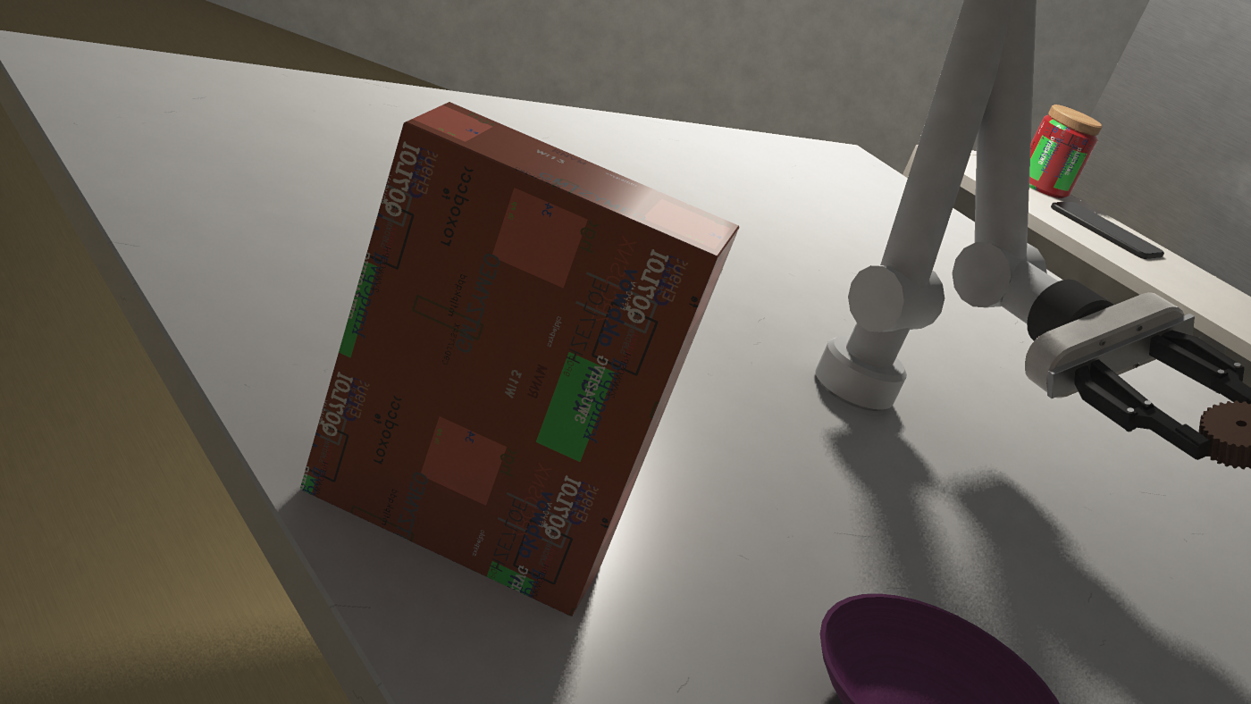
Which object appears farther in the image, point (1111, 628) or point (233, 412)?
point (1111, 628)

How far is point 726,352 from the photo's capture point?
3.719 feet

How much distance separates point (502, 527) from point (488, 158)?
0.665 feet

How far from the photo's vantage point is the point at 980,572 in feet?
3.109

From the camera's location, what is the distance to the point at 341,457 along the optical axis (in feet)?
2.449

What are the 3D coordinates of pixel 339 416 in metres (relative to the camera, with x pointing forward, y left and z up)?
(0.738, 0.156, -0.035)

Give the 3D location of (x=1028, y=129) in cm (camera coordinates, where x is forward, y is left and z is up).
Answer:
(106.8, -31.7, 17.5)

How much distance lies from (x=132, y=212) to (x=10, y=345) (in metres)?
1.210

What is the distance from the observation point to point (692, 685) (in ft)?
2.386

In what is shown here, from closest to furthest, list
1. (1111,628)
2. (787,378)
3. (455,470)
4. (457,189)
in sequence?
(457,189), (455,470), (1111,628), (787,378)

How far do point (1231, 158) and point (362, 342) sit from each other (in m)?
1.822

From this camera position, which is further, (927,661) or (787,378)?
(787,378)

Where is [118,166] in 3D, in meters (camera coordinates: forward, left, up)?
(1.051, 0.393, 0.144)

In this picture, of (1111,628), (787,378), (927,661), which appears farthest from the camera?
(787,378)

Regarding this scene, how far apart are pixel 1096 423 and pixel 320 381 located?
763mm

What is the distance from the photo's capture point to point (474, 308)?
69.4 centimetres

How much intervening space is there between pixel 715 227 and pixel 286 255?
44.3 cm

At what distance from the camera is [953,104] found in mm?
1046

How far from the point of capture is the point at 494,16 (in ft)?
12.596

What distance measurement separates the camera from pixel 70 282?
7.456ft

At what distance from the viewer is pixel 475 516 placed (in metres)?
0.737

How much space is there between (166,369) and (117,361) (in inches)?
53.25
